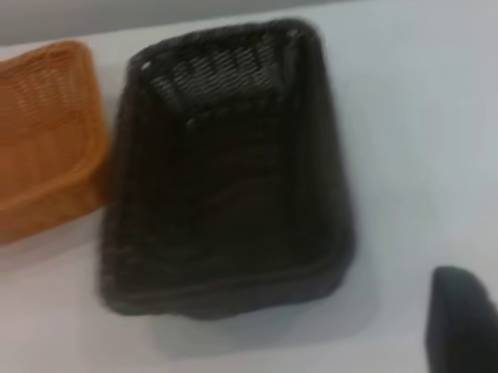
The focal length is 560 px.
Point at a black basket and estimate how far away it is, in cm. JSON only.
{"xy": [223, 168], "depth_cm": 56.5}
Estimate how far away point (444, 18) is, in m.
0.669
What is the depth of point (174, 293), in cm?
39.3
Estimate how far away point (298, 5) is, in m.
0.771
